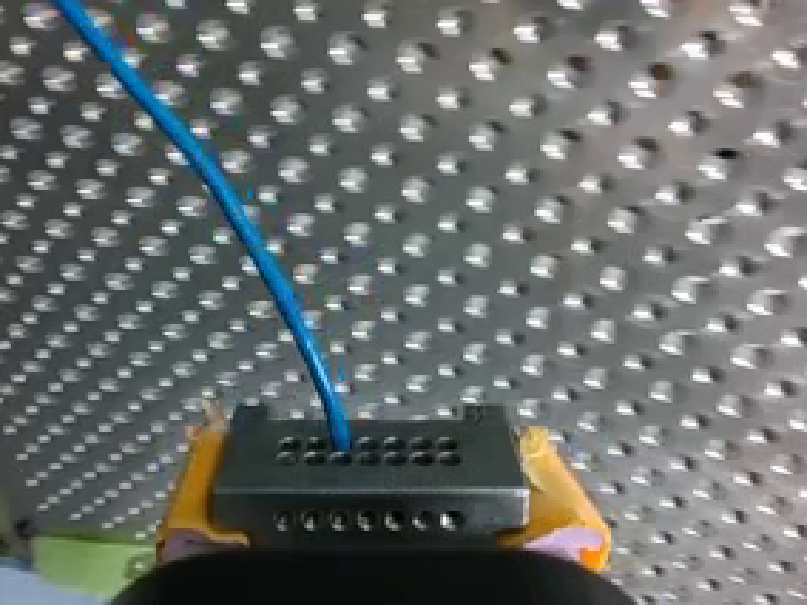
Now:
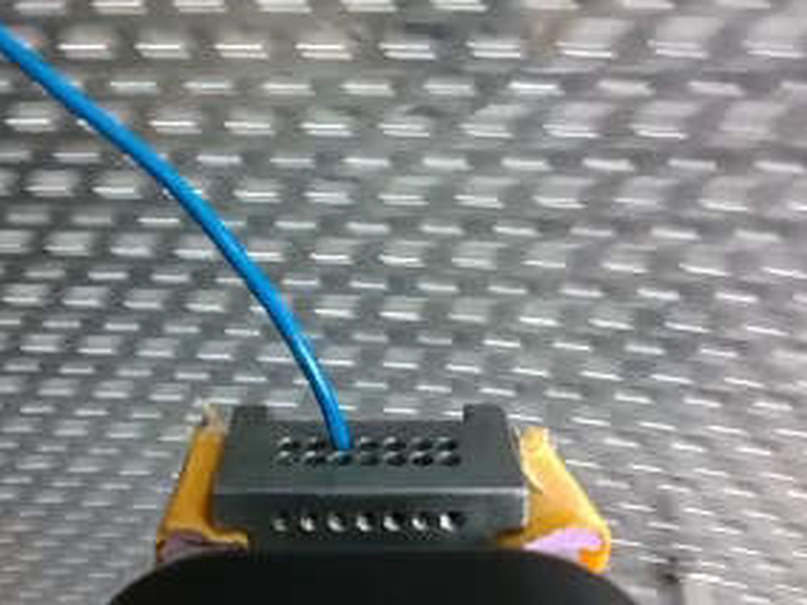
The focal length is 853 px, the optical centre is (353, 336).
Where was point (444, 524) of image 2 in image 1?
moved
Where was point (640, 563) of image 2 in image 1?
out of view
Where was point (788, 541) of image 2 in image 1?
out of view
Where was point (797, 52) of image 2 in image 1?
out of view
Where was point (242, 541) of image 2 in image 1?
moved
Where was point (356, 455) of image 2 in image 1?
on the gripper
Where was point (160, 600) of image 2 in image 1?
on the gripper
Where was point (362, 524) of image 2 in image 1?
moved
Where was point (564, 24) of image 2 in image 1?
out of view
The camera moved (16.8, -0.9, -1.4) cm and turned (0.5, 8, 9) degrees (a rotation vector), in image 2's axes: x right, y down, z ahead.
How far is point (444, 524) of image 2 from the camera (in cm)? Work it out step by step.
Match in image 1: it moved, so can't triangulate
Estimated depth ~ 11.1 cm
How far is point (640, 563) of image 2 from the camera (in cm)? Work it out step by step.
Match in image 1: out of view, so can't triangulate
Estimated depth ~ 31.5 cm
